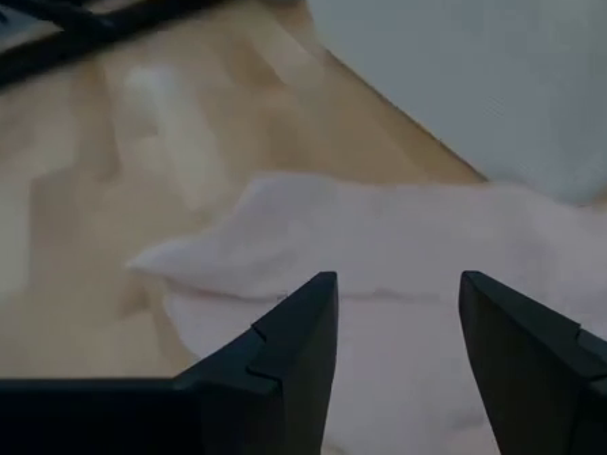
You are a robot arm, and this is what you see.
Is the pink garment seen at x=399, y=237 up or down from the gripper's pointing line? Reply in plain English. It's down in the gripper's frame.
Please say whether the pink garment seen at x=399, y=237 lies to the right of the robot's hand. yes
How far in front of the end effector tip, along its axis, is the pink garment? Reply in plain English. About 171 millimeters.
